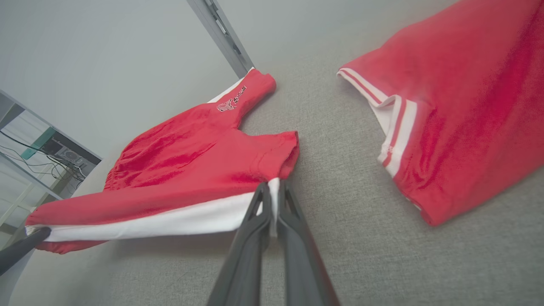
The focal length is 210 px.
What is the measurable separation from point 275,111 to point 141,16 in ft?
2.184

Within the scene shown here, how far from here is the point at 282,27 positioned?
63.3 cm

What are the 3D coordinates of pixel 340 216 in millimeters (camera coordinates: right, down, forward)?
(54, 37, 162)

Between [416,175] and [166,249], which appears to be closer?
[416,175]

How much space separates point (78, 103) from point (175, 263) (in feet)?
3.555

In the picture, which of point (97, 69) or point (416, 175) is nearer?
point (416, 175)

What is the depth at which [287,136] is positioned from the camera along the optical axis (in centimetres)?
21.6

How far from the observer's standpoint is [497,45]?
142 millimetres

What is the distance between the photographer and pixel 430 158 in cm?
13.9

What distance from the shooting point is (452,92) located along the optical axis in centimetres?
15.1

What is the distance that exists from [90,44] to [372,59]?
95.0cm

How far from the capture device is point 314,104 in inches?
10.48

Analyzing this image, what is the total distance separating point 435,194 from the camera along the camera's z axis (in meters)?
0.130

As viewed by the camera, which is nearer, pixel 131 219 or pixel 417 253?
pixel 417 253

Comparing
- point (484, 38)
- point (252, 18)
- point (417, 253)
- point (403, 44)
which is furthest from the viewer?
point (252, 18)

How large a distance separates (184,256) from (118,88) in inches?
35.72

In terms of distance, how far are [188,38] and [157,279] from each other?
72.6 cm

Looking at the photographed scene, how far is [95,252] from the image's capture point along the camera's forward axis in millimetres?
317

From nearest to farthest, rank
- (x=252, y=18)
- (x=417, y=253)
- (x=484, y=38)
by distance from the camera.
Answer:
(x=417, y=253)
(x=484, y=38)
(x=252, y=18)

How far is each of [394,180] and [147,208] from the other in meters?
0.209

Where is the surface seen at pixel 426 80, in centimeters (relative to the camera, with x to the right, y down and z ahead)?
(12.9, -7.4, 17.0)

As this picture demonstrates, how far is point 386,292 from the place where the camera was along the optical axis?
0.120m

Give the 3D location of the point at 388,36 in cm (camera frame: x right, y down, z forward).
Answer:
(16.7, -19.0, 29.2)
